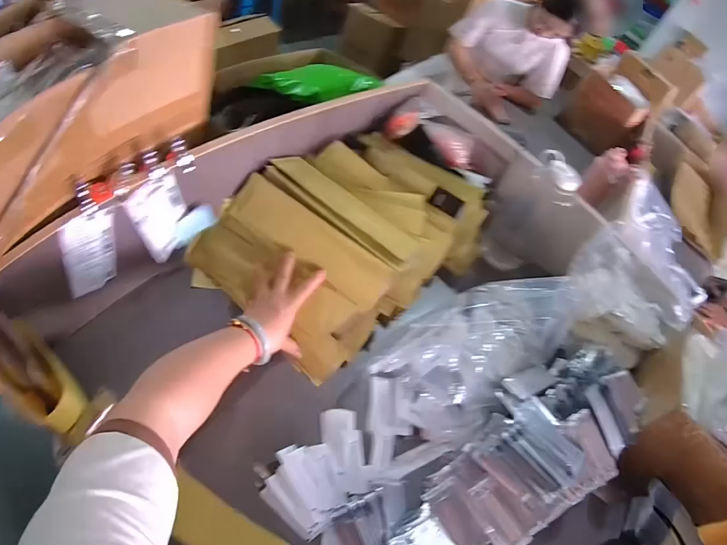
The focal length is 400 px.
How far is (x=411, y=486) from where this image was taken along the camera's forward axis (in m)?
0.512

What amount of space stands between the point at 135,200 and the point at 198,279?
195 millimetres

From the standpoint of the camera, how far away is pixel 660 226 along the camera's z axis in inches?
38.80

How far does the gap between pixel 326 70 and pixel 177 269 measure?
53.2 cm

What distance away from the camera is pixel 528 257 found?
84.0cm

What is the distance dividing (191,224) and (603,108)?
1.720 metres

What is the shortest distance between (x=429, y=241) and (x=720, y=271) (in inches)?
63.43

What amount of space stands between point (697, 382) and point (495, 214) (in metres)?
0.571

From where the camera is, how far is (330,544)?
1.450ft

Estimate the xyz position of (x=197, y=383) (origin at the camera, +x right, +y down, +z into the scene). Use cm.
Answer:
(-18.0, 11.4, 38.9)

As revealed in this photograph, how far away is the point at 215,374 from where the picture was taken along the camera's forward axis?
1.367ft

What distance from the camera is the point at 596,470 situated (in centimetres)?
47.1

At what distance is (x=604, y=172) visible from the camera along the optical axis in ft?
3.153

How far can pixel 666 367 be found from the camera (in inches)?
24.01

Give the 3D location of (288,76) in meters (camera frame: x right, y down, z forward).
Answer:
(-0.183, -0.436, 0.813)

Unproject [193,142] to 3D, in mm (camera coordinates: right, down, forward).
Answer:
(-276, -203, 573)

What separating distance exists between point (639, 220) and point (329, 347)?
99.9 cm

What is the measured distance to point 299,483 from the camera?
1.554ft
